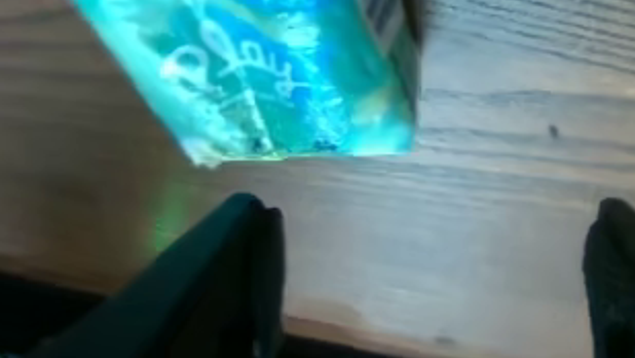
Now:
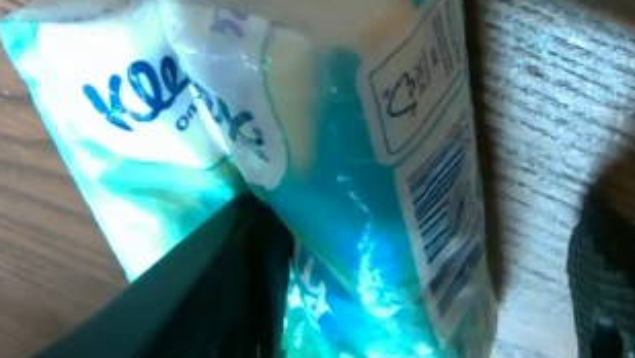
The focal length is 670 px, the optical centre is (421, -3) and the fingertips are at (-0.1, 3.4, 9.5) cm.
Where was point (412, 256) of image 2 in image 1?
out of view
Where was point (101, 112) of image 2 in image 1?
out of view
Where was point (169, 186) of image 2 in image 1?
[142, 14]
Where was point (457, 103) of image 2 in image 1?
out of view
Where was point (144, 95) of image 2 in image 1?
out of view
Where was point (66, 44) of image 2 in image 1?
out of view
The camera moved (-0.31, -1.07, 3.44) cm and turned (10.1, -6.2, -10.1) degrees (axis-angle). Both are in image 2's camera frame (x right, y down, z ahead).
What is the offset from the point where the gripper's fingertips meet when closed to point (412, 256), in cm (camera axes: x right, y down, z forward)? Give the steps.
Match in image 1: out of view, so can't triangulate
Depth ≈ 8.0 cm
Right of the camera = (x - centre x) · depth / focal length = (412 - 421) · 8.0 / 670 = -0.1 cm
Down from the camera = (y - centre y) · depth / focal length = (256 - (-3)) · 8.0 / 670 = 3.1 cm
From the fingertips = (right, down, depth) - fingertips = (-0.1, 3.1, 8.0) - (-0.1, 3.4, 9.5) = (0.0, -0.3, -1.5) cm
Between the fingers? yes
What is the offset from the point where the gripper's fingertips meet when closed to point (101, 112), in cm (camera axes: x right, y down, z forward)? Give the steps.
Match in image 1: out of view, so can't triangulate
Depth ≈ 7.9 cm
Right of the camera = (x - centre x) · depth / focal length = (101 - 421) · 7.9 / 670 = -3.8 cm
Down from the camera = (y - centre y) · depth / focal length = (112 - (-3)) · 7.9 / 670 = 1.4 cm
From the fingertips = (right, down, depth) - fingertips = (-3.8, 1.4, 7.9) - (-0.1, 3.4, 9.5) = (-3.7, -2.0, -1.6) cm
Between the fingers? no
